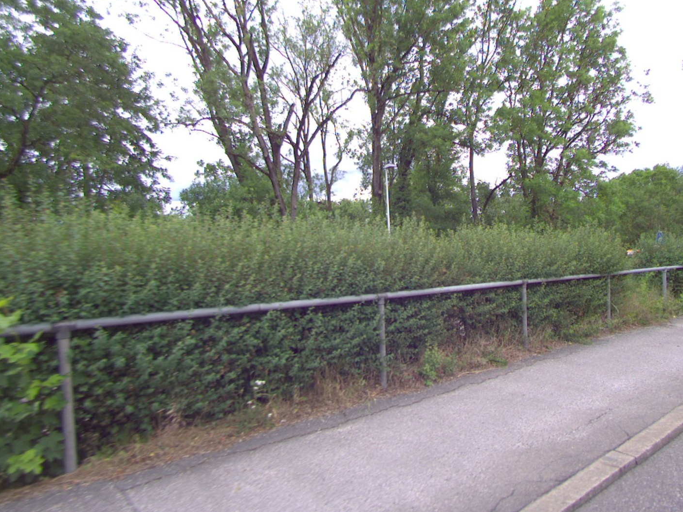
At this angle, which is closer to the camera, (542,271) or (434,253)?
(434,253)

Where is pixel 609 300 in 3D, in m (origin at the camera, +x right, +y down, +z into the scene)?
(4.37, 0.70, 7.70)

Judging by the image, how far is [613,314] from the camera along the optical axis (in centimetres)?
756

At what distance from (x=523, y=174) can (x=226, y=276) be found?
28312 mm

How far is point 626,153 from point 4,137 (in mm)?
27935

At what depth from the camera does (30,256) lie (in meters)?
3.03

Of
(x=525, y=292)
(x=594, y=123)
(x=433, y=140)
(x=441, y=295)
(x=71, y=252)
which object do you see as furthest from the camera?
(x=594, y=123)

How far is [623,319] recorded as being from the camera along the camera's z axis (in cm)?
805

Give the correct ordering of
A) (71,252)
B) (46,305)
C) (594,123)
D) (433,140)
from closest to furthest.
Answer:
(46,305) → (71,252) → (433,140) → (594,123)

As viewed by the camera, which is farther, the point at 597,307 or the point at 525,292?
the point at 597,307

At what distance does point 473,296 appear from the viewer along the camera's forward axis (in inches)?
221

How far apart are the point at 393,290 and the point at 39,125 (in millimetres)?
16549

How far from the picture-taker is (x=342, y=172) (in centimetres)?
3589

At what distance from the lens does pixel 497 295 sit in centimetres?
580

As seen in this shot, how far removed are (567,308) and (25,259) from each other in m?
6.52

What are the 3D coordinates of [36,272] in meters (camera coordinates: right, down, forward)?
(-1.88, 0.10, 3.10)

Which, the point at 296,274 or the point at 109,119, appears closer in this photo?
the point at 296,274

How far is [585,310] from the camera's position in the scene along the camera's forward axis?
7.40 m

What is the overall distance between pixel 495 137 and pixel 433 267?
62.7ft

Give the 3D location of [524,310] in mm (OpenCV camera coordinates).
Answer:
(2375, 677, 6177)

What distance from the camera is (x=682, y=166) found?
7603cm

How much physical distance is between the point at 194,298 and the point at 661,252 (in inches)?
409

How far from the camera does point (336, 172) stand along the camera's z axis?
119 feet
